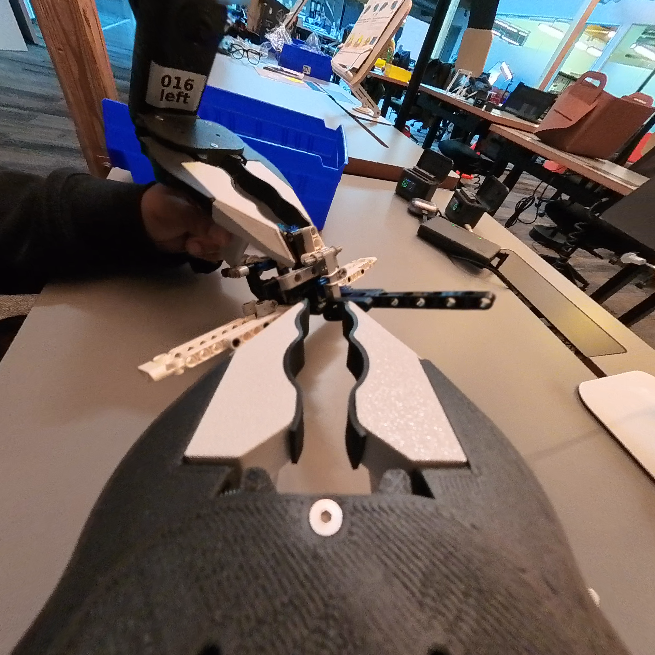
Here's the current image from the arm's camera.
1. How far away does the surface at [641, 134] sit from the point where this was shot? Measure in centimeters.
207.3 cm
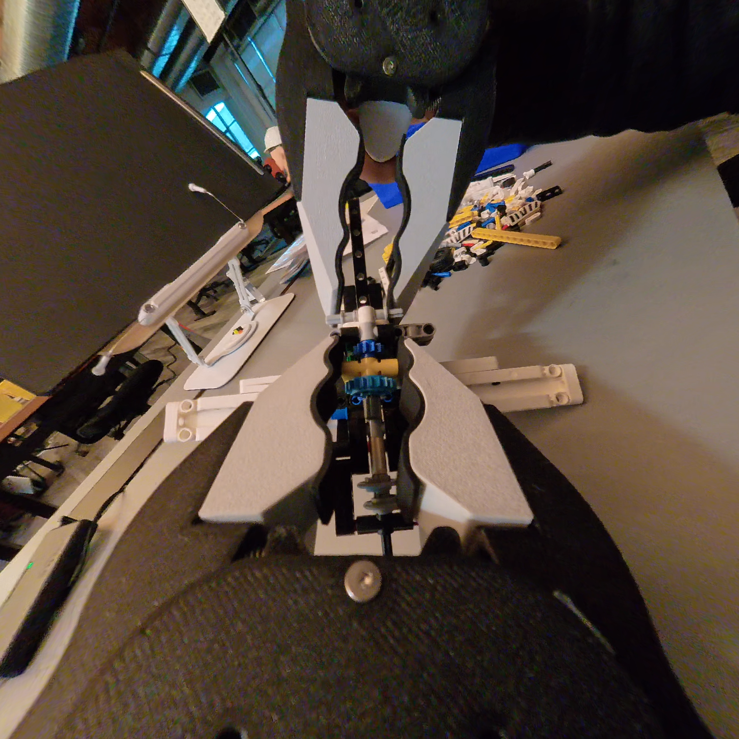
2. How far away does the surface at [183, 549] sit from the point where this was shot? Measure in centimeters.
5.8 cm
